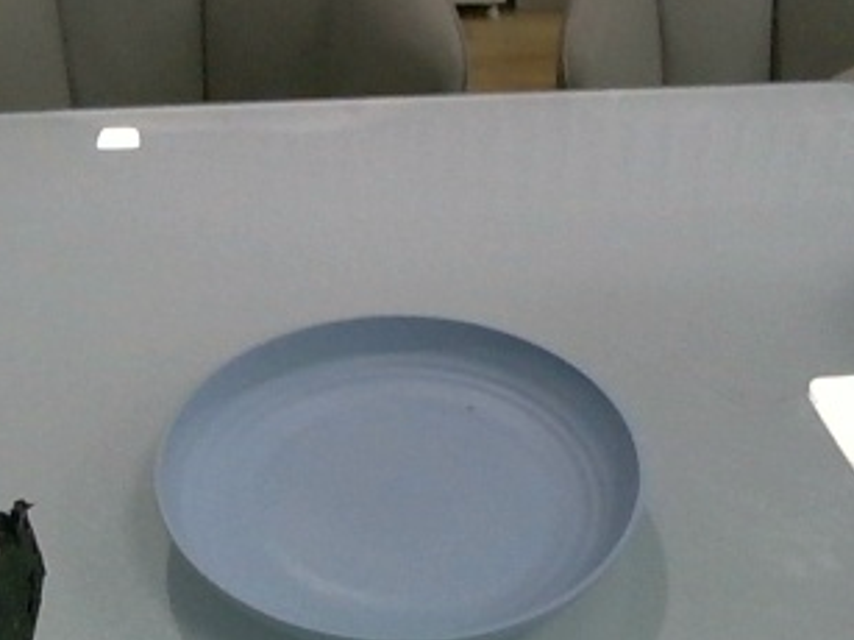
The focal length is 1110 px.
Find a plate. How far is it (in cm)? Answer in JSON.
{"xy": [401, 474], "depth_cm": 47.7}
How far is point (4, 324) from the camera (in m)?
0.595
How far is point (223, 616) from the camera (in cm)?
41.5
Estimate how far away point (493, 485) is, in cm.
47.1
